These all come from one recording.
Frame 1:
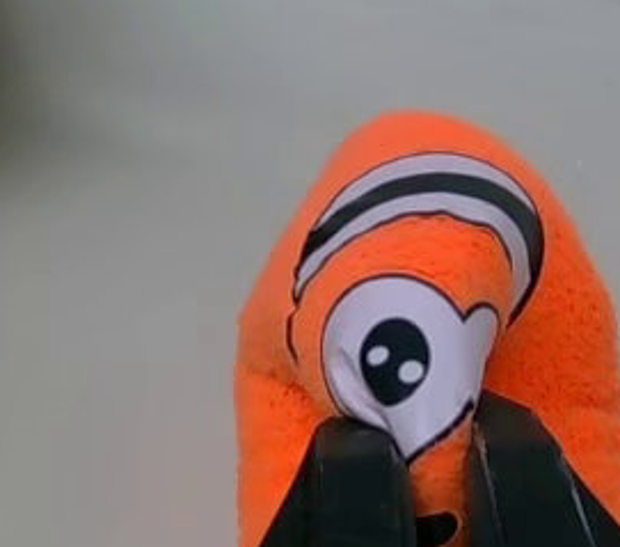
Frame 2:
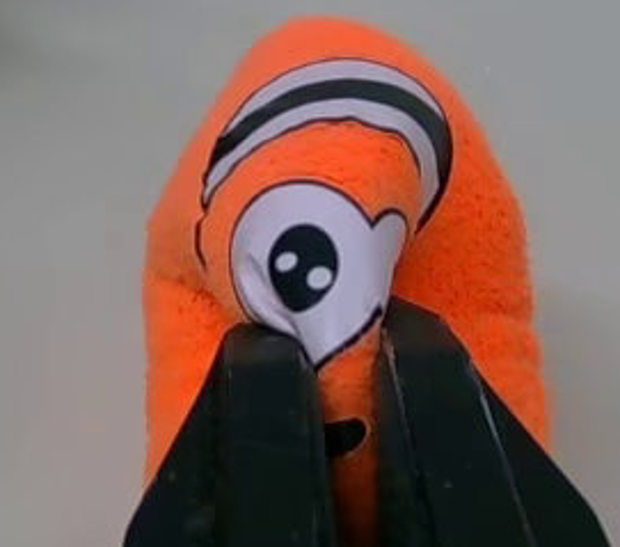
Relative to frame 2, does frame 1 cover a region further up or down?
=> Up
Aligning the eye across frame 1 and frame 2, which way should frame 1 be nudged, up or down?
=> Up
